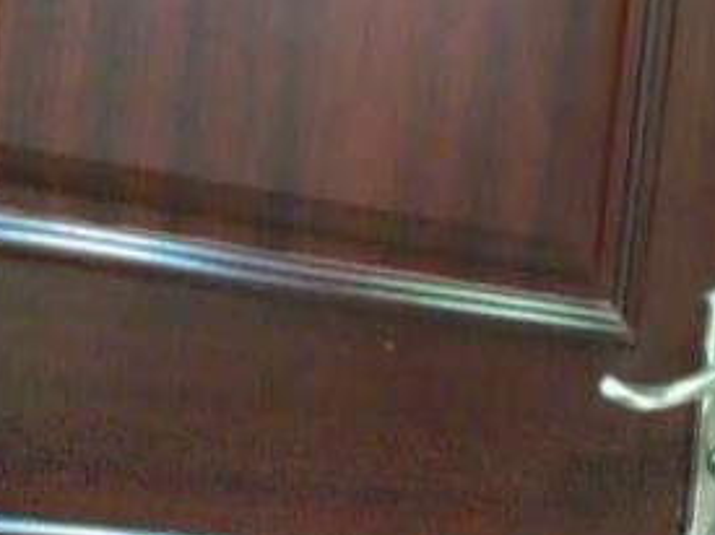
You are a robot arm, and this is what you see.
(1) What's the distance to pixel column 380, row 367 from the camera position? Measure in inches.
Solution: 23.2 inches
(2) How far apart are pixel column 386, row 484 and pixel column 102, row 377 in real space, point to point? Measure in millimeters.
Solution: 190 millimeters
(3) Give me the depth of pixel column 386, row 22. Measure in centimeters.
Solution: 57.4 centimeters
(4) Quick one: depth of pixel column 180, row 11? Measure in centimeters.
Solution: 57.7 centimeters
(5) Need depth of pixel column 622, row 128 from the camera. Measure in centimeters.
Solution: 57.5 centimeters
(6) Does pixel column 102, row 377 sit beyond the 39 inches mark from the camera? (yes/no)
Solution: no
